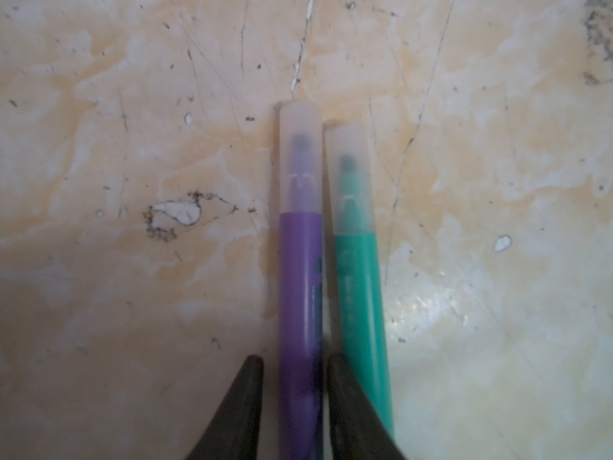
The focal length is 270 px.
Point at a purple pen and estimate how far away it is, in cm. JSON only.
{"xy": [298, 114], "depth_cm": 10.0}
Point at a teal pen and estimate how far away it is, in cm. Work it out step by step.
Pixel: (362, 323)
Edges: (337, 282), (379, 278)
Size in pixels = sqrt((379 - 337)^2 + (282 - 278)^2) = 42 px
Actual size: about 1.4 cm
Depth = focal length * actual size / size in pixels = 270 * 1.4 / 42 = 9.0 cm
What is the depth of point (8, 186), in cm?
9.4
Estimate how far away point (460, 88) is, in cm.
10.8
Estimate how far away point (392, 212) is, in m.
0.104
